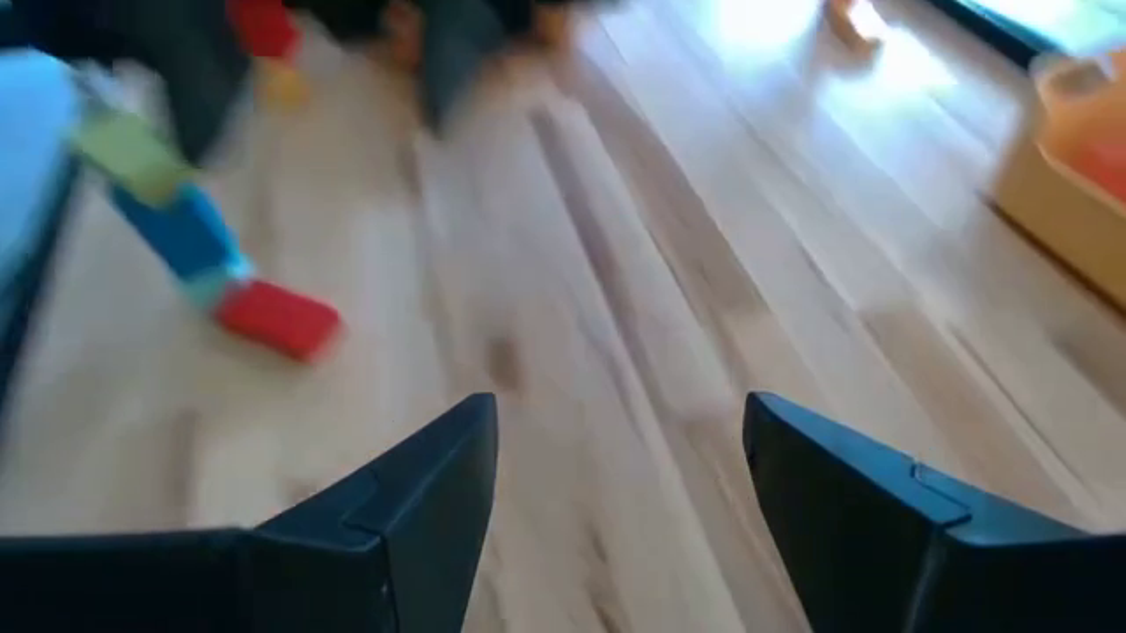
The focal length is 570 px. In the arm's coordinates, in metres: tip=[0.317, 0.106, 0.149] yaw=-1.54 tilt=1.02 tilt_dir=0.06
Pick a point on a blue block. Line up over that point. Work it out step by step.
Blue block: pixel (185, 231)
Where the gripper would land: (617, 600)
Error right in the image ≈ -0.209 m
Error up in the image ≈ 0.154 m
Image right, in the arm's axes = (cos(yaw), sin(yaw)) = (cos(-1.54), sin(-1.54)) = (0.031, -1.000)
Image up, in the arm's axes = (-sin(yaw), cos(yaw)) = (1.000, 0.031)
Move = error right × image right + error up × image up = -0.209 × (0.031, -1.000) + 0.154 × (1.000, 0.031) = (0.148, 0.214) m
New position = tip + move = (0.317, 0.106) + (0.148, 0.214) = (0.465, 0.320) m
Distance to move = √(0.148² + 0.214²) = 0.260 m
Lined up before moving (within 0.02 m)? 0.260 ≥ 0.02, so no
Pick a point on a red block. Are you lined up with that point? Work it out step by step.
Red block: pixel (284, 319)
Where the gripper would land: (617, 600)
Error right in the image ≈ -0.175 m
Error up in the image ≈ 0.134 m
Image right, in the arm's axes = (cos(yaw), sin(yaw)) = (cos(-1.54), sin(-1.54)) = (0.031, -1.000)
Image up, in the arm's axes = (-sin(yaw), cos(yaw)) = (1.000, 0.031)
Move = error right × image right + error up × image up = -0.175 × (0.031, -1.000) + 0.134 × (1.000, 0.031) = (0.129, 0.179) m
New position = tip + move = (0.317, 0.106) + (0.129, 0.179) = (0.446, 0.285) m
Distance to move = √(0.129² + 0.179²) = 0.221 m
Lined up (within 0.02 m)? 0.221 ≥ 0.02, so no
